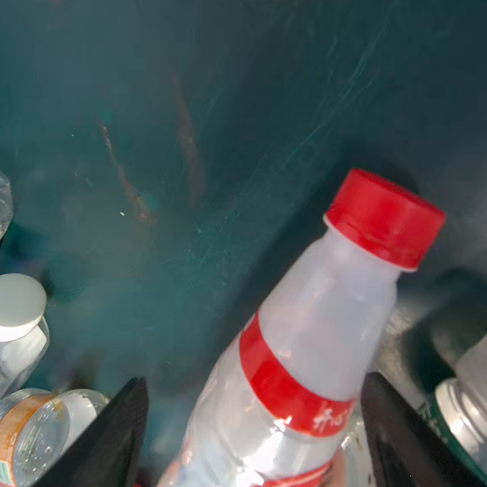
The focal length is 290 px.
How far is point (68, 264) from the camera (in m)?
0.20
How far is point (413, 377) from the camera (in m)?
0.12
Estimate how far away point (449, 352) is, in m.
0.11
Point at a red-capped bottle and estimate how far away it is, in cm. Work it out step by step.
Position in the image: (299, 347)
Edges: (242, 330), (361, 387)
Span in the image = √((361 − 242)² + (387 − 330)²) = 132 px
Physical span ≈ 4.2 cm
Distance = focal length × physical span ÷ span in the image = 290 × 4.2 ÷ 132 = 9.2 cm
